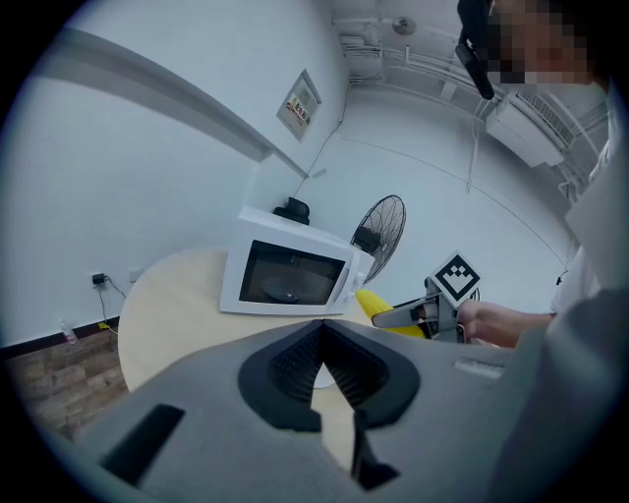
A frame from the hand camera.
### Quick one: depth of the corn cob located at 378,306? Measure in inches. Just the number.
10

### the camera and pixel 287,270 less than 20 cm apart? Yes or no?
no

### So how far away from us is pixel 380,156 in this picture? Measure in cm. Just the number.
148

